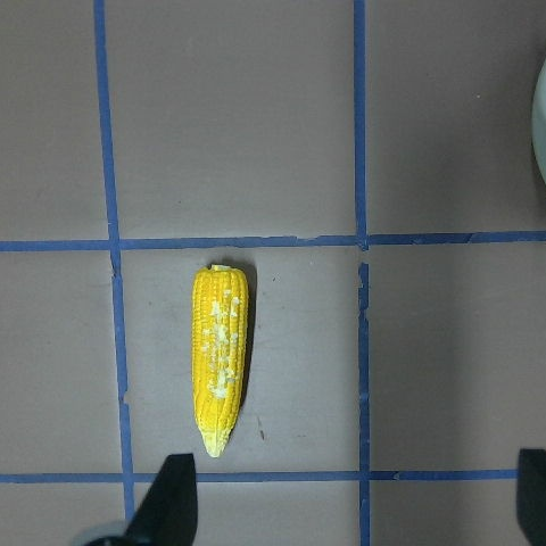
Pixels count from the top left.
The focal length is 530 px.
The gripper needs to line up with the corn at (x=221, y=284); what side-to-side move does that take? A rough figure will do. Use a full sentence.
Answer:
The horizontal offset in the image from the tool tip to the corn at (x=221, y=284) is 9 cm to the left.
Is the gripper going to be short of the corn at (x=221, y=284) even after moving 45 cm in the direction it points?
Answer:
No
